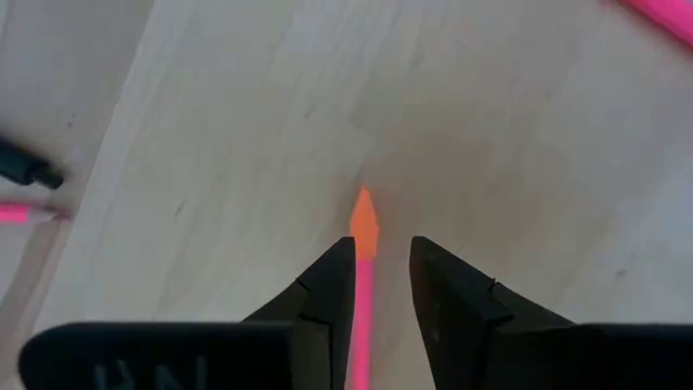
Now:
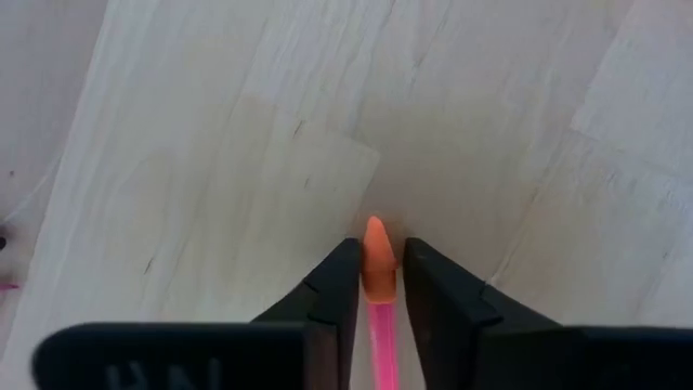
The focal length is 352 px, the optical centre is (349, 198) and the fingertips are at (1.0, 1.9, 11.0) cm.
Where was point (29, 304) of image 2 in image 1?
[78, 232]
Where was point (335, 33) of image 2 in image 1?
[350, 26]
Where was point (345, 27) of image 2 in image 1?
[360, 22]
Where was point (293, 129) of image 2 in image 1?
[307, 110]
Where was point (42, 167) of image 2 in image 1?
[96, 121]
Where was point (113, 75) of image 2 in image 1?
[158, 53]
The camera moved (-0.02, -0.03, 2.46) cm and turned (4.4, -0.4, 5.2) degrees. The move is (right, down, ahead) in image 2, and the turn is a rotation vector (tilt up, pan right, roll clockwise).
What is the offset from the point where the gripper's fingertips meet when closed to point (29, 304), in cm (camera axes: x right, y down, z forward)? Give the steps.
In image 1: (78, 232)
Lens distortion: small
Corrected for the turn = (78, 232) rotated by (-4.4, 0.4, -5.2) degrees = (84, 284)
Parallax in x = 84 - 29 = 55 px
Pixels from centre = 84 - 349 = -265 px
Depth = (focal length · move right - pixels from centre · move ahead) / parallax = (352 · (-0.02) - (-265) · 2.46) / 55 = (-7.04 - (-651.9)) / 55 = 644.86 / 55 = 11.7 cm
Right of the camera ≈ -10.8 cm
Down from the camera ≈ 3.6 cm
From the fingertips = (right, down, depth) - fingertips = (-10.8, 3.6, 11.7) - (1.0, 1.9, 11.0) = (-11.8, 1.7, 0.7) cm
Between the fingers? no
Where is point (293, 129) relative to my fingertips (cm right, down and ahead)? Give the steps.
In image 1: (307, 110)
Lens distortion: small
Corrected for the turn = (307, 110) rotated by (-4.4, 0.4, -5.2) degrees = (304, 142)
Parallax in y = 142 - 129 = 13 px
Pixels from centre = 142 - 198 = -56 px
Depth = (focal length · move down - pixels from centre · move ahead) / parallax = (352 · (-0.03) - (-56) · 2.46) / 13 = (-10.56 - (-137.76)) / 13 = 127.2 / 13 = 9.8 cm
Right of the camera = (x - centre x) · depth / focal length = (293 - 349) · 9.8 / 352 = -1.6 cm
Down from the camera = (y - centre y) · depth / focal length = (129 - 198) · 9.8 / 352 = -1.9 cm
From the fingertips = (right, down, depth) - fingertips = (-1.6, -1.9, 9.8) - (1.0, 1.9, 11.0) = (-2.6, -3.8, -1.2) cm
Between the fingers? no
